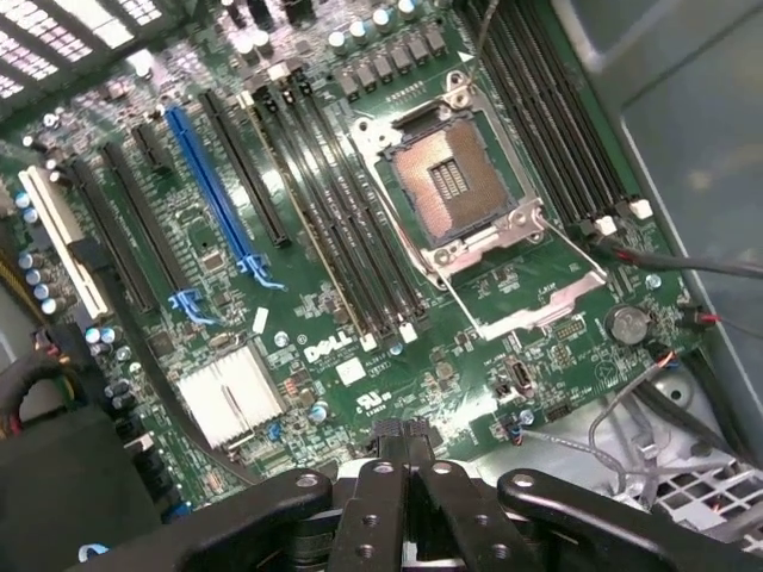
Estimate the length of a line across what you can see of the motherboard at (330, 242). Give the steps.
Real size ≈ 31.1 cm
Edges: (95, 359), (600, 108)
Apparent size = √((600 - 95)² + (359 - 108)²) = 564 px
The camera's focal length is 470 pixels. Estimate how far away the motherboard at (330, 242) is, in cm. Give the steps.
Depth = focal length × real size / apparent size = 470 × 31.1 / 564 = 25.9 cm
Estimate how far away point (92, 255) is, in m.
0.239
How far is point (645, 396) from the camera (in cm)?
27.0
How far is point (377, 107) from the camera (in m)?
0.254
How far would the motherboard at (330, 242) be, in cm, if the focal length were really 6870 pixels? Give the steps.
Depth = focal length × real size / apparent size = 6870 × 31.1 / 564 = 378.8 cm
